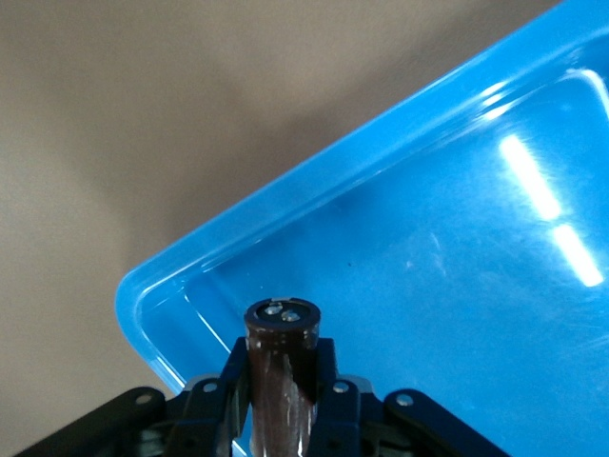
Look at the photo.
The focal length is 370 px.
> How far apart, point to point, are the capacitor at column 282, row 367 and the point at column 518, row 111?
13 cm
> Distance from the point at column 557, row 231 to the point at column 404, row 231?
6 cm
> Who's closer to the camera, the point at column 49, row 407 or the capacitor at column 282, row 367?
The capacitor at column 282, row 367
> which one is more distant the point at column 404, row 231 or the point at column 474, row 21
The point at column 404, row 231
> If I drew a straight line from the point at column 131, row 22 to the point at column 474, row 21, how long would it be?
14 cm
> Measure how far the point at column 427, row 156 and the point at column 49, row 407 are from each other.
33 cm
